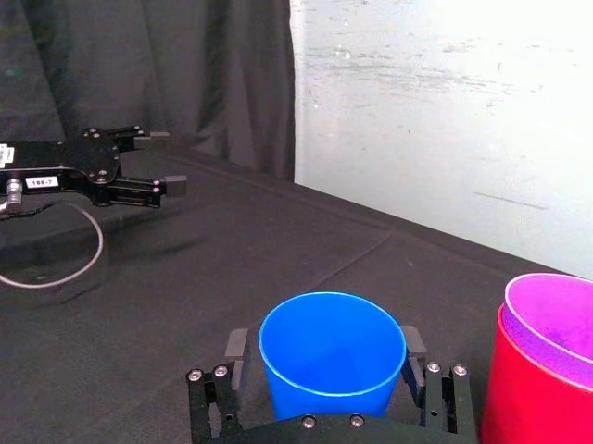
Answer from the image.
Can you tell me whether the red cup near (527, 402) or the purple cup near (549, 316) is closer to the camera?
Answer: The red cup
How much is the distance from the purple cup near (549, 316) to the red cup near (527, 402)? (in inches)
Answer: About 2 in
